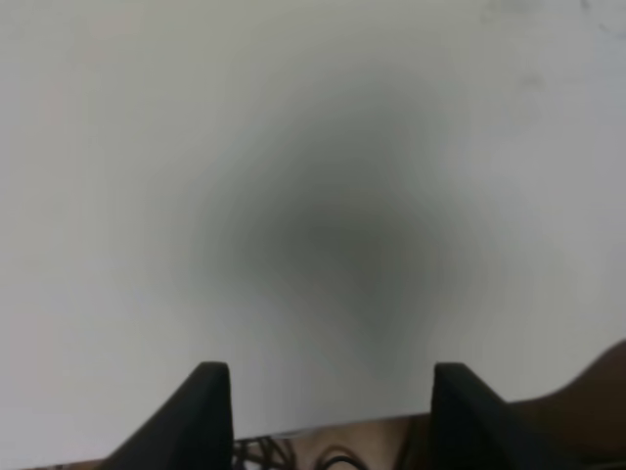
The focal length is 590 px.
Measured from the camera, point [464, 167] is 336 mm away.
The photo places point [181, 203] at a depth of 350 mm.
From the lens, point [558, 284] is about 320 mm away.
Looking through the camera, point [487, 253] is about 327 mm away.
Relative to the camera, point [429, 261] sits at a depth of 329 mm.
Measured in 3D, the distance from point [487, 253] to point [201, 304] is 163 mm.
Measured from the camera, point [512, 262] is 325 mm away.
